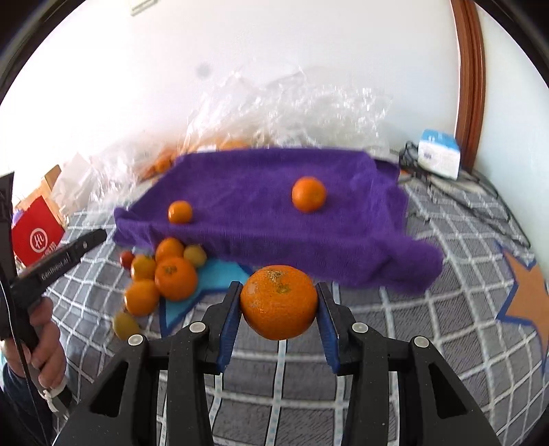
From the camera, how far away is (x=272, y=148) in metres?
0.335

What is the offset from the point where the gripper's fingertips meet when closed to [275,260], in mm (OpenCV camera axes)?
(-4, -13, 61)

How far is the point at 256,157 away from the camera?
1.127ft

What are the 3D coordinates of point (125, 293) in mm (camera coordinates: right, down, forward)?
(-147, 58, 159)

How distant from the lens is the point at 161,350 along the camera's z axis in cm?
6.4

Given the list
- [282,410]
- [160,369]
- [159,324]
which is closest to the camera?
[160,369]

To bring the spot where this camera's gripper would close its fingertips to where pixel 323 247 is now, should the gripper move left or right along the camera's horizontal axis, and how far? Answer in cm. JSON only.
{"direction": "right", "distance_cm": 3.5}

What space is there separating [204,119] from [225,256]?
0.358m

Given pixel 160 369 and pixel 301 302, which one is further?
pixel 301 302

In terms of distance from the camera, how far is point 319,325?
0.317 feet

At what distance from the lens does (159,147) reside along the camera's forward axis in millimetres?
414

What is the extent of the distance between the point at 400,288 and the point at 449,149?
0.307 metres

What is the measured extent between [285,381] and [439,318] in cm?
13.4

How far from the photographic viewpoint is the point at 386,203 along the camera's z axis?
197 mm

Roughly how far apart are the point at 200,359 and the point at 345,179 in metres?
0.291

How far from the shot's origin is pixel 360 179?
259 millimetres

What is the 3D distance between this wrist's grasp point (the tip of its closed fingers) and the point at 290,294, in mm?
36

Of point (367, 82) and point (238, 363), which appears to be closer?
point (238, 363)

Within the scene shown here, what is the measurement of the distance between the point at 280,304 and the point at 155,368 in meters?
0.062

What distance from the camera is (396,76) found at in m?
0.325

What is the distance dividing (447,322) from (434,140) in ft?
1.117

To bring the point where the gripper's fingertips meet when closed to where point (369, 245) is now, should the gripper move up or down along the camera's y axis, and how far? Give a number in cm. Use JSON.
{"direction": "up", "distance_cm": 2.7}

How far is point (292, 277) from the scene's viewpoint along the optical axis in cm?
10.2

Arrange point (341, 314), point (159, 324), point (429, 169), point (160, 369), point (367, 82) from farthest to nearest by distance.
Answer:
point (367, 82)
point (429, 169)
point (159, 324)
point (341, 314)
point (160, 369)

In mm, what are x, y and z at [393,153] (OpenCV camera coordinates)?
(238, -166, 371)

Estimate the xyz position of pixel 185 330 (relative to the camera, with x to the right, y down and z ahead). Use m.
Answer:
(-0.036, 0.038, 0.071)

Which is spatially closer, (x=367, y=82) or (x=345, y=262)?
(x=345, y=262)
